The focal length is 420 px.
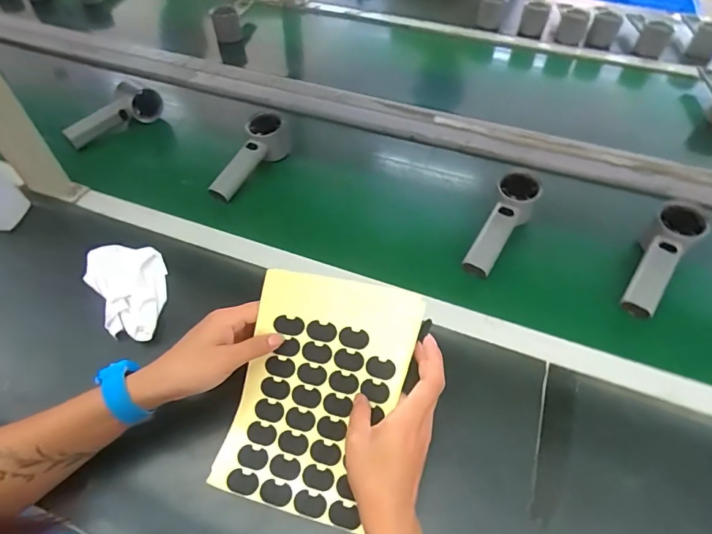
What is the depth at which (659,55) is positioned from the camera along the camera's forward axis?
2.916 ft

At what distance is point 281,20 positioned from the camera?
1.084 meters

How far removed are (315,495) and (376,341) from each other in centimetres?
14.8

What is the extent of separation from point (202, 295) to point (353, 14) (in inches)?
32.85

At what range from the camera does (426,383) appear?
1.146 feet

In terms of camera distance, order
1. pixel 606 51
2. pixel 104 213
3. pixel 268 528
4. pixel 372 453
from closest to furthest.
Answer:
pixel 372 453 → pixel 268 528 → pixel 104 213 → pixel 606 51

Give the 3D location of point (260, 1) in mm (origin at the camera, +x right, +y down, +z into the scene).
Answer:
(-245, -680, 1080)

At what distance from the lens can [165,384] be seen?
36.2 centimetres

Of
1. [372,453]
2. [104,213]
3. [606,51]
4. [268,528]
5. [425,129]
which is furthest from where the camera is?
[606,51]

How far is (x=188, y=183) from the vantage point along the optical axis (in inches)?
24.92

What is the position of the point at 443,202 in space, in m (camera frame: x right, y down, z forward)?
(0.126, -0.092, 0.610)

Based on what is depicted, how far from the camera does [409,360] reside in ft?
1.327

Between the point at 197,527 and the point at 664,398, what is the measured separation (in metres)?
0.461

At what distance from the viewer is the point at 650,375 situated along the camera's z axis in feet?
1.427

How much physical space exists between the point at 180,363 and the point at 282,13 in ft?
3.340

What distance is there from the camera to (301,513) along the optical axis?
0.373m

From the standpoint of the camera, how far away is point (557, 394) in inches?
16.75

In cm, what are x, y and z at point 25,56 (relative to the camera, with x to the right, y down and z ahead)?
(-70.2, -44.8, 89.9)

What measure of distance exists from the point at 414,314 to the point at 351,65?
959mm

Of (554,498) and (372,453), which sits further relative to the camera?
(554,498)

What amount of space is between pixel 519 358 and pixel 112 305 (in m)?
0.452

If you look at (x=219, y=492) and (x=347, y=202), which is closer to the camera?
(x=219, y=492)

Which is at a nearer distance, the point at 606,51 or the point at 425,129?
the point at 425,129
